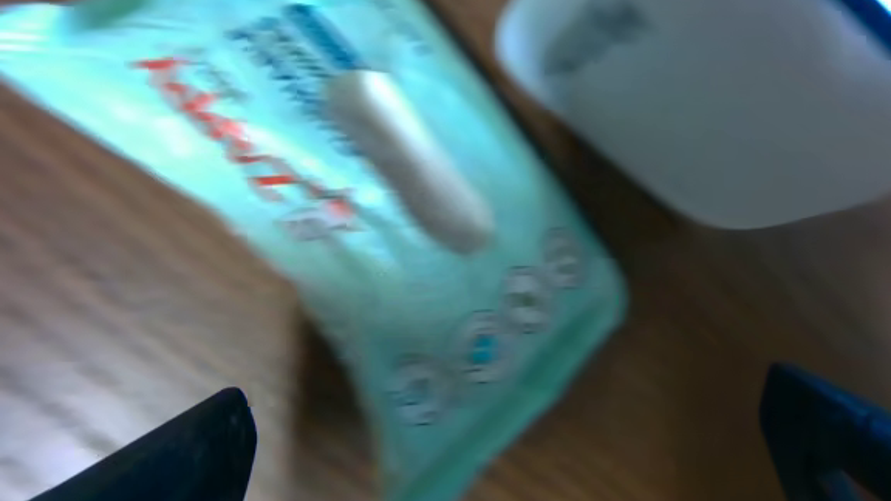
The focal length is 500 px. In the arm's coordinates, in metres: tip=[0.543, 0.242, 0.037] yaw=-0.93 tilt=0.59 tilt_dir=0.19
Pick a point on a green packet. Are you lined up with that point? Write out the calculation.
Green packet: pixel (356, 178)
Going straight down, the gripper lands at: (450, 385)
Gap right in the picture ≈ -0.025 m
Gap up in the picture ≈ 0.052 m
Picture right, in the arm's axes = (cos(yaw), sin(yaw)) = (cos(-0.93), sin(-0.93)) = (0.598, -0.802)
Picture up, in the arm's axes = (-sin(yaw), cos(yaw)) = (0.802, 0.598)
Move = gap right × picture right + gap up × picture up = -0.025 × (0.598, -0.802) + 0.052 × (0.802, 0.598) = (0.027, 0.051) m
Goal = tip + move = (0.543, 0.242) + (0.027, 0.051) = (0.570, 0.293) m
Length of the move = √(0.027² + 0.051²) = 0.058 m
Lined up (within 0.02 m)? 0.058 ≥ 0.02, so no
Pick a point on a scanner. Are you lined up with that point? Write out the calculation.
Scanner: pixel (743, 87)
Going straight down, the gripper lands at: (450, 385)
Gap right in the picture ≈ 0.046 m
Gap up in the picture ≈ 0.065 m
Picture right, in the arm's axes = (cos(yaw), sin(yaw)) = (cos(-0.93), sin(-0.93)) = (0.598, -0.802)
Picture up, in the arm's axes = (-sin(yaw), cos(yaw)) = (0.802, 0.598)
Move = gap right × picture right + gap up × picture up = 0.046 × (0.598, -0.802) + 0.065 × (0.802, 0.598) = (0.080, 0.002) m
Goal = tip + move = (0.543, 0.242) + (0.080, 0.002) = (0.623, 0.244) m
Length of the move = √(0.080² + 0.002²) = 0.080 m
Lined up (within 0.02 m)? 0.080 ≥ 0.02, so no
